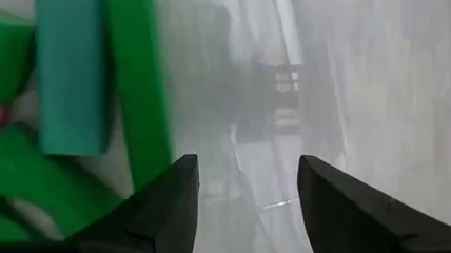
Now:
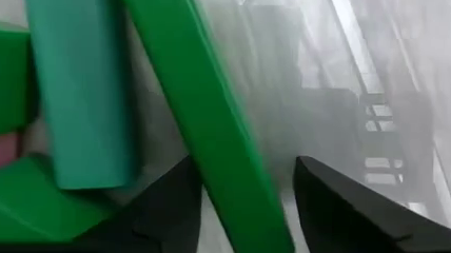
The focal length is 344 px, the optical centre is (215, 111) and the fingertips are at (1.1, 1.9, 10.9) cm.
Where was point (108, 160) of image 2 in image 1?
[86, 135]
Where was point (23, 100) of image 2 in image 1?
[18, 80]
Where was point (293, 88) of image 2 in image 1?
[229, 67]
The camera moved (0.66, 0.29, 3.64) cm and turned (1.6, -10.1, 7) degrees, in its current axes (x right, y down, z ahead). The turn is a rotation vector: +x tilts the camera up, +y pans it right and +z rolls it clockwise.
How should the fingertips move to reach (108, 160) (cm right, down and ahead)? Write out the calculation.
Same point in image 1: (86, 135)
Lens distortion: small
Without the rotation = (86, 135) rotated by (-1.6, 10.1, -7) degrees = (155, 155)
Parallax in x = 155 - 108 = 47 px
Pixels from centre = 155 - 215 = -60 px
Depth = (focal length × move right - pixels from centre × move ahead) / parallax = (344 × 0.66 - (-60) × 3.64) / 47 = (227.04 - (-218.4)) / 47 = 445.44 / 47 = 9.5 cm
Right of the camera = (x - centre x) × depth / focal length = (108 - 215) × 9.5 / 344 = -3.0 cm
Down from the camera = (y - centre y) × depth / focal length = (160 - 111) × 9.5 / 344 = 1.4 cm
Offset = (right, down, depth) - fingertips = (-3.0, 1.4, 9.5) - (1.1, 1.9, 10.9) = (-4.1, -0.5, -1.4) cm
Between the fingers? maybe
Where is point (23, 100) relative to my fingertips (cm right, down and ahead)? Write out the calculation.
Same point in image 1: (18, 80)
Lens distortion: small
Without the rotation = (18, 80) rotated by (-1.6, 10.1, -7) degrees = (90, 110)
Parallax in x = 90 - 23 = 67 px
Pixels from centre = 90 - 215 = -125 px
Depth = (focal length × move right - pixels from centre × move ahead) / parallax = (344 × 0.66 - (-125) × 3.64) / 67 = (227.04 - (-455)) / 67 = 682.04 / 67 = 10.2 cm
Right of the camera = (x - centre x) × depth / focal length = (23 - 215) × 10.2 / 344 = -5.7 cm
Down from the camera = (y - centre y) × depth / focal length = (100 - 111) × 10.2 / 344 = -0.3 cm
Offset = (right, down, depth) - fingertips = (-5.7, -0.3, 10.2) - (1.1, 1.9, 10.9) = (-6.8, -2.2, -0.7) cm
Between the fingers? no
